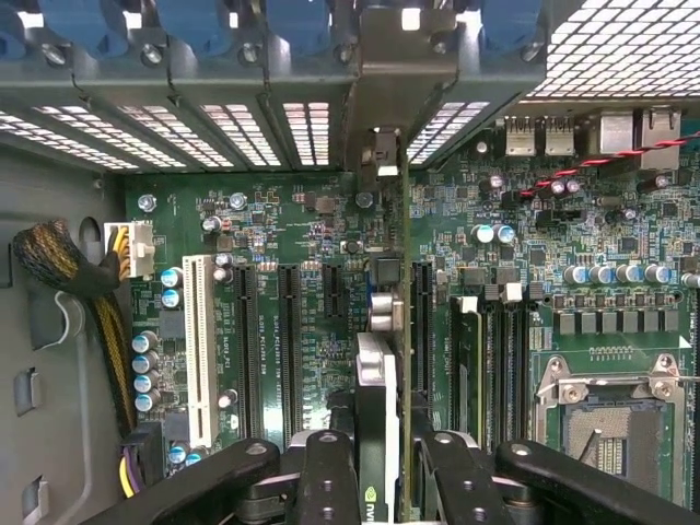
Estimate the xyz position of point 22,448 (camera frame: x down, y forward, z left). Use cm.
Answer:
(5.9, 14.0, 10.7)

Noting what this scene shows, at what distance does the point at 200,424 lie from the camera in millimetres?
192

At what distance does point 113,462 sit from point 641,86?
0.27m

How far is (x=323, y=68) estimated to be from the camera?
0.302ft

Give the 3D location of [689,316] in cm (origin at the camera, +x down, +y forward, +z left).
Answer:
(2.4, 21.2, -16.9)

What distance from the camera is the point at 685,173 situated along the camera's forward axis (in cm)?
20.8

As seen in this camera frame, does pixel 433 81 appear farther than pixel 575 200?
No

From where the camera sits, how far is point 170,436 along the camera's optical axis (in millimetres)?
199

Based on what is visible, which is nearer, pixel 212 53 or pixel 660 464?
pixel 212 53

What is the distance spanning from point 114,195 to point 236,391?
107 millimetres

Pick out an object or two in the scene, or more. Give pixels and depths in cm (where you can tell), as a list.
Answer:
- open processor socket [613, 420]: 21.1 cm
- green main board [275, 219]: 20.1 cm
- gpu [377, 399]

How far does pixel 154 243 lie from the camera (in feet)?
0.65

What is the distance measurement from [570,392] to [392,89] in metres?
0.18

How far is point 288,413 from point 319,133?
132 mm

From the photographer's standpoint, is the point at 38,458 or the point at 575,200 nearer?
the point at 38,458

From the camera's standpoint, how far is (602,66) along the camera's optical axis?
13.8cm

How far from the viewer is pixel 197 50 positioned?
87mm

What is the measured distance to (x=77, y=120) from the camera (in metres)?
0.12
